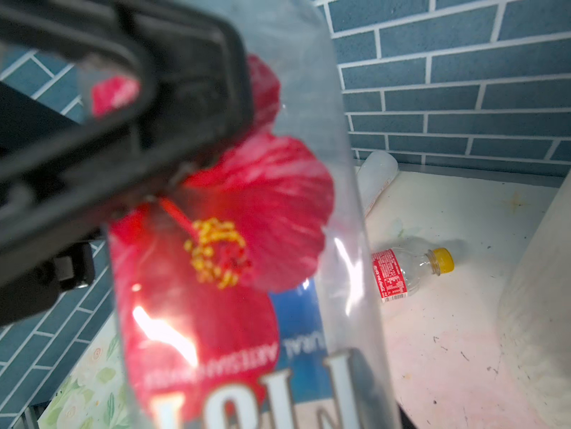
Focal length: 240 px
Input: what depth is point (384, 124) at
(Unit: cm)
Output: 43.6 cm
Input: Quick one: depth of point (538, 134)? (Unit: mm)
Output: 337 mm
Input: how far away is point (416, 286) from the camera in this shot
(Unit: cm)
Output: 34.2 cm
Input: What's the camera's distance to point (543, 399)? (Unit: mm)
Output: 244 mm
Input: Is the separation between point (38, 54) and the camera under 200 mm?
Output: No
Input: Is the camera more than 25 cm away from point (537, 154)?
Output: Yes
